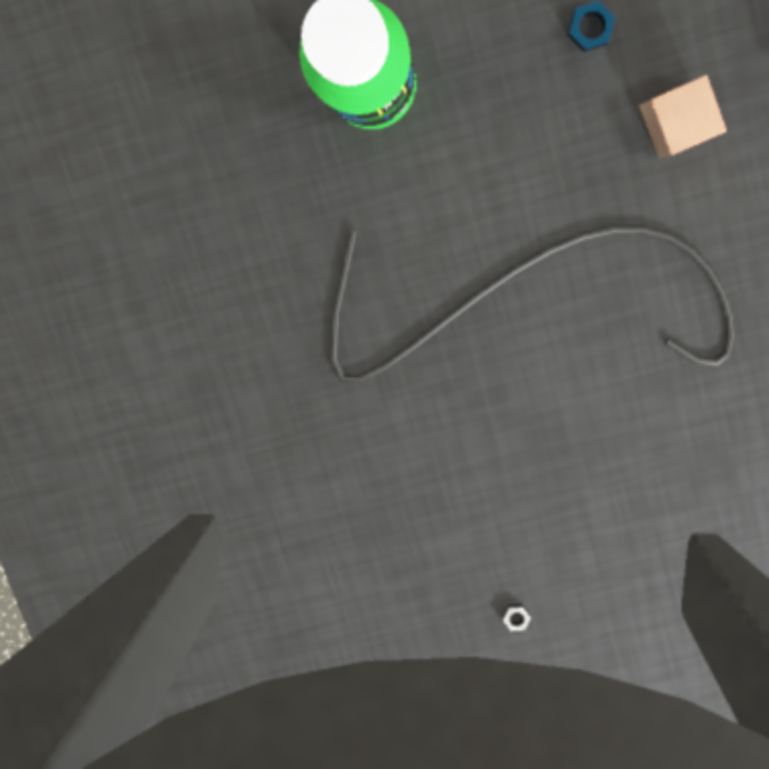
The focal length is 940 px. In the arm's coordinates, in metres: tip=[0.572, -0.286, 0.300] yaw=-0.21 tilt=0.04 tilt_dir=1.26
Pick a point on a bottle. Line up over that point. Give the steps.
Bottle: at (357, 58)
Where the gripper would land: (445, 316)
Offset right in the image ≈ -0.036 m
Offset up in the image ≈ 0.106 m
Image right, in the arm's axes = (cos(yaw), sin(yaw)) = (cos(-0.21), sin(-0.21)) = (0.978, -0.208)
Image up, in the arm's axes = (-sin(yaw), cos(yaw)) = (0.208, 0.978)
Move = offset right × image right + offset up × image up = -0.036 × (0.978, -0.208) + 0.106 × (0.208, 0.978) = (-0.013, 0.111) m
Target = tip + move = (0.572, -0.286) + (-0.013, 0.111) = (0.559, -0.175) m
Distance to move = √((-0.013)² + 0.111²) = 0.112 m
Lined up before moving (within 0.02 m)? 0.112 ≥ 0.02, so no
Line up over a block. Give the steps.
Block: at (682, 117)
Where the gripper would land: (445, 316)
Offset right in the image ≈ 0.106 m
Offset up in the image ≈ 0.098 m
Image right, in the arm's axes = (cos(yaw), sin(yaw)) = (cos(-0.21), sin(-0.21)) = (0.978, -0.208)
Image up, in the arm's axes = (-sin(yaw), cos(yaw)) = (0.208, 0.978)
Move = offset right × image right + offset up × image up = 0.106 × (0.978, -0.208) + 0.098 × (0.208, 0.978) = (0.124, 0.074) m
Target = tip + move = (0.572, -0.286) + (0.124, 0.074) = (0.696, -0.212) m
Distance to move = √(0.124² + 0.074²) = 0.144 m
Lined up before moving (within 0.02 m)? 0.144 ≥ 0.02, so no
